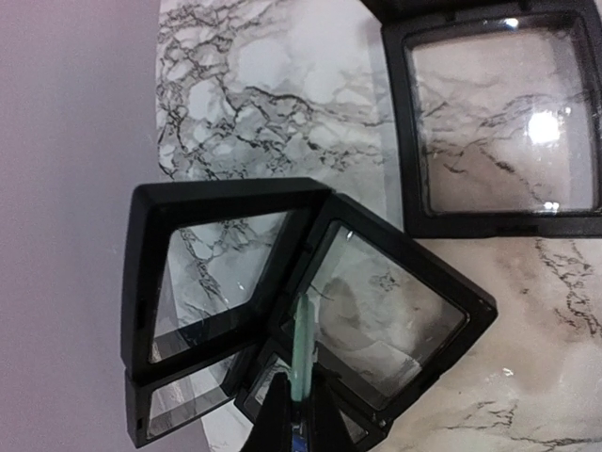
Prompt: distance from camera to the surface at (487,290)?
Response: 90 millimeters

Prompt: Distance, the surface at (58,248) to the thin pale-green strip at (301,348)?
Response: 171 millimeters

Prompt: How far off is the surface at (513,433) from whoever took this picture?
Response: 85 millimeters

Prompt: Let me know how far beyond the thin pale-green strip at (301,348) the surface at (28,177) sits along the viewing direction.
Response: 63 millimeters

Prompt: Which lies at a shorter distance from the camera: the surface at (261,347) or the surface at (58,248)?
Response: the surface at (261,347)

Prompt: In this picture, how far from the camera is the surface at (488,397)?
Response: 91 millimeters

